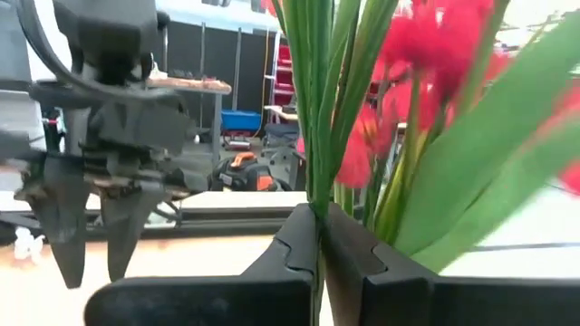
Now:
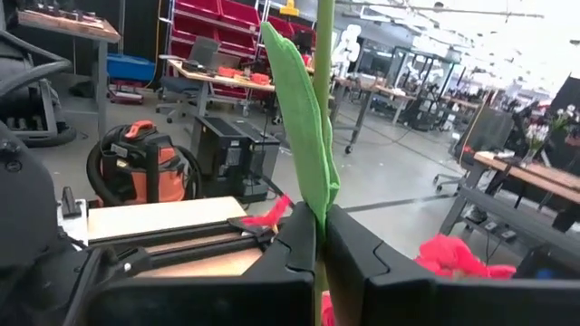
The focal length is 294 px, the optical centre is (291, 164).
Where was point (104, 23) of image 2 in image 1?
[221, 82]
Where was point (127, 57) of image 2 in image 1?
[239, 111]
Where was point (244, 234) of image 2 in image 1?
hidden
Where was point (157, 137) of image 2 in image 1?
[257, 166]
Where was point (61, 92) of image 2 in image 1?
[188, 140]
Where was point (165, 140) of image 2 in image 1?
[264, 170]
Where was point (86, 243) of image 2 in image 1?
[176, 207]
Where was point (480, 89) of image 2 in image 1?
out of view
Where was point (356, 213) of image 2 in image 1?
[475, 255]
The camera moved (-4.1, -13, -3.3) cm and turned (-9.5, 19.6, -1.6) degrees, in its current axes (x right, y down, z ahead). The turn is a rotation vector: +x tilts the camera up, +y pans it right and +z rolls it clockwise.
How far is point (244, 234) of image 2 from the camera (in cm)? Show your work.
Match in image 1: hidden, so can't triangulate
Estimated depth ≈ 57.7 cm
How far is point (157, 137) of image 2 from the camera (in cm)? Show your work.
Match in image 1: (257, 166)
Lens distortion: small
With the camera's turn undone = (257, 166) rotated by (9.5, -19.6, 1.6) degrees = (145, 111)
Parallax in y = 111 − 137 = -26 px
Pixels from centre = 111 − 164 = -53 px
Depth = (focal length × move down − pixels from centre × move ahead) / parallax = (294 × (-13) − (-53) × (-3.3)) / (-26) = (-3822 − 174.9) / (-26) = -3996.9 / (-26) = 153.7 cm
